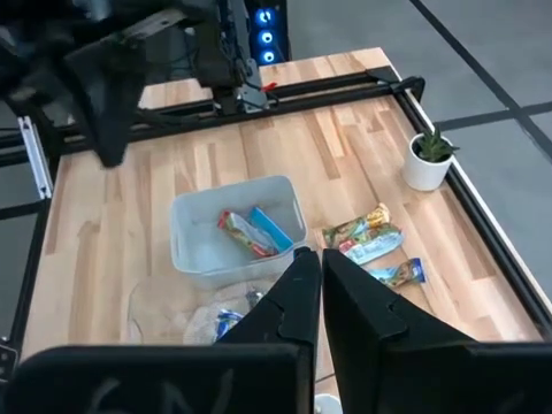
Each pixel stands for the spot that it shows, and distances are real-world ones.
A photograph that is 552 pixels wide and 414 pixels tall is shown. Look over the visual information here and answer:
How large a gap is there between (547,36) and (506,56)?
0.418 meters

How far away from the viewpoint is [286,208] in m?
0.639

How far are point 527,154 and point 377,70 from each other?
138.4 centimetres

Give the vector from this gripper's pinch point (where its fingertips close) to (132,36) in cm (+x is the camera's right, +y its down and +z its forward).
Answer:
(-11.4, -13.6, 15.2)

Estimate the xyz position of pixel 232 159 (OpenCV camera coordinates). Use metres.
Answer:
(-0.084, -0.094, 0.745)

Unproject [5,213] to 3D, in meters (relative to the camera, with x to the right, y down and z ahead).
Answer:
(-1.259, 0.030, 1.782)

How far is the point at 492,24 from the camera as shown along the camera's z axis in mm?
2531

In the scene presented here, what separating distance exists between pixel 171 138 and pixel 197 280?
0.365 meters

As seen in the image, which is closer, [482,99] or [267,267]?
[267,267]

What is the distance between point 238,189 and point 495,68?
229.0 centimetres

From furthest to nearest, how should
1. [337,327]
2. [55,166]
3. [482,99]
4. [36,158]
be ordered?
1. [482,99]
2. [55,166]
3. [36,158]
4. [337,327]

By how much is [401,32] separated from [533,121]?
1.085 meters

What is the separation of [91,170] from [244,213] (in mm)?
338

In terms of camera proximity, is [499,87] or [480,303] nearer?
[480,303]

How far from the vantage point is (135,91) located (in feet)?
0.929

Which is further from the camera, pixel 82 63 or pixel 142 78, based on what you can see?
pixel 142 78

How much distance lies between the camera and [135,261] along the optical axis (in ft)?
2.048

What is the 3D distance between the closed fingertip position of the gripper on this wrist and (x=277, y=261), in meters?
0.450

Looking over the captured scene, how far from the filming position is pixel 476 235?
1.981ft

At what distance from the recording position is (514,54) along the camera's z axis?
7.555ft

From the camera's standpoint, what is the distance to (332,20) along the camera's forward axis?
8.832 ft

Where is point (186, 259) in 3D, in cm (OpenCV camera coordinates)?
(-13.8, 8.1, 59.2)

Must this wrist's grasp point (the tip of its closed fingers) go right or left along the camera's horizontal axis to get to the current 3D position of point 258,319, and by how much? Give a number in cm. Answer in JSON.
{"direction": "left", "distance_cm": 1.8}

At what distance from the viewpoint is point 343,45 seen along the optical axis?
2480 mm

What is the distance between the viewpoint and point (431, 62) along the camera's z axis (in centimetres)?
230.3

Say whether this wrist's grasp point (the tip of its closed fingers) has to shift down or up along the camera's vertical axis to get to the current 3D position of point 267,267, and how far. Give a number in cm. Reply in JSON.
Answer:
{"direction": "down", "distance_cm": 7.1}

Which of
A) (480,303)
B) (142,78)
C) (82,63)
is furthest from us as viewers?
(480,303)
